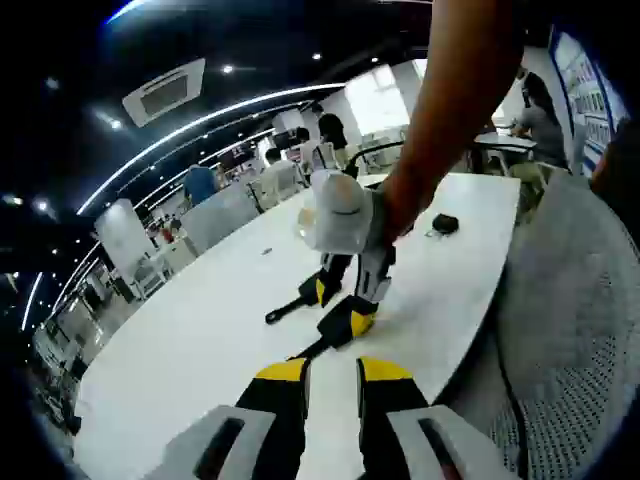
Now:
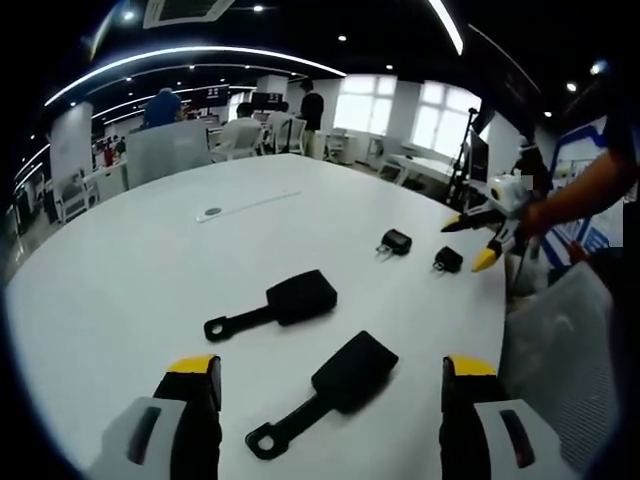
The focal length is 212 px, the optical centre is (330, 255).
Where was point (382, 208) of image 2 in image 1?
hidden
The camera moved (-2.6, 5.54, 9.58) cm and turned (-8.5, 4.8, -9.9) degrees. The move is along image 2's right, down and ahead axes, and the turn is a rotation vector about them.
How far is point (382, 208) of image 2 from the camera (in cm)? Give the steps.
Match in image 1: hidden, so can't triangulate
Depth ≈ 55.5 cm
